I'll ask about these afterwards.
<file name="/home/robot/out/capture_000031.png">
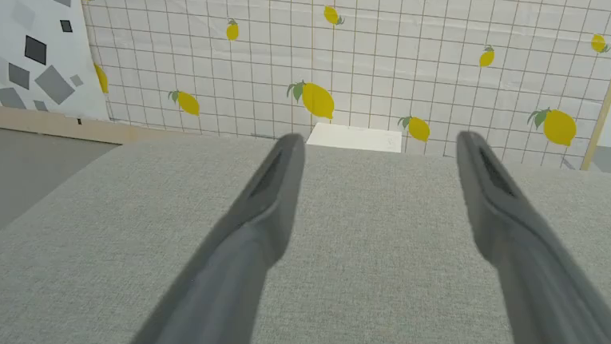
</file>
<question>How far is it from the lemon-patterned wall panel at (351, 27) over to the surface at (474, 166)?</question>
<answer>81.0 cm.</answer>
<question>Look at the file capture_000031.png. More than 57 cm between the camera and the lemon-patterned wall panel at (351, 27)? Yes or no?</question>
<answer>Yes.</answer>
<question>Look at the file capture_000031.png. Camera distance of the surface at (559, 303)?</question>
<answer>5.9 cm.</answer>
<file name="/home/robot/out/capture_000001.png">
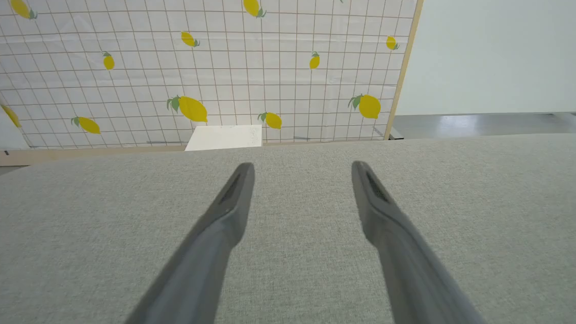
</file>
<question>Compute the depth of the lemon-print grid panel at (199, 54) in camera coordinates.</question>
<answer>69.4 cm.</answer>
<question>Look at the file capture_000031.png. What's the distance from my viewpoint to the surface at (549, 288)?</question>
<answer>6.1 cm.</answer>
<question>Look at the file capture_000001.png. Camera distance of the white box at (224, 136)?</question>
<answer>78.4 cm.</answer>
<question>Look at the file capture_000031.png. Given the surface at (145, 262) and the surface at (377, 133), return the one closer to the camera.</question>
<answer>The surface at (145, 262).</answer>
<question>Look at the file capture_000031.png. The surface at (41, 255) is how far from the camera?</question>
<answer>33.3 cm.</answer>
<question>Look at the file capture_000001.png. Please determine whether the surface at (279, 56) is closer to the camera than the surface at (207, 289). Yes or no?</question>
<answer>No.</answer>
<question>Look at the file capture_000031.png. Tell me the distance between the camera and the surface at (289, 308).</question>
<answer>26.7 cm.</answer>
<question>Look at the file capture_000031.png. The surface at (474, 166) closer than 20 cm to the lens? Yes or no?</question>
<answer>Yes.</answer>
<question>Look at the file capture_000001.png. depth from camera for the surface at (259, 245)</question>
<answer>20.7 cm.</answer>
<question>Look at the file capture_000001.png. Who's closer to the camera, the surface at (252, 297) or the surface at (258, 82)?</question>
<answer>The surface at (252, 297).</answer>
